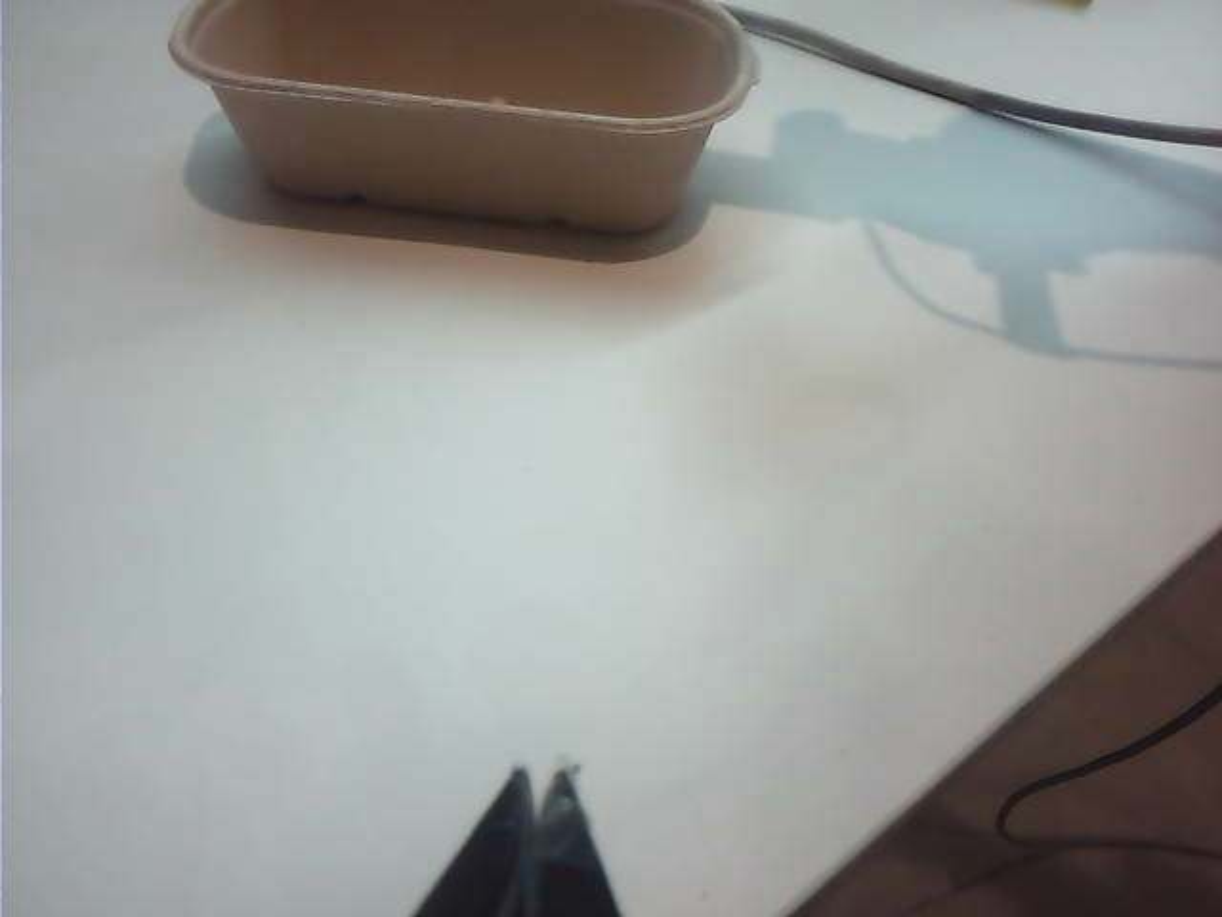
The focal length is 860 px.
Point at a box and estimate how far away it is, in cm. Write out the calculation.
Pixel: (466, 109)
Edges: (226, 116), (730, 116)
Size in pixels = 730 - 226 = 504 px
Physical size ≈ 15.8 cm
Depth = focal length × physical size / size in pixels = 860 × 15.8 / 504 = 27.0 cm
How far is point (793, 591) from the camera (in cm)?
21.0
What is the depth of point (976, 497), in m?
0.235
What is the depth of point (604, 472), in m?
0.231
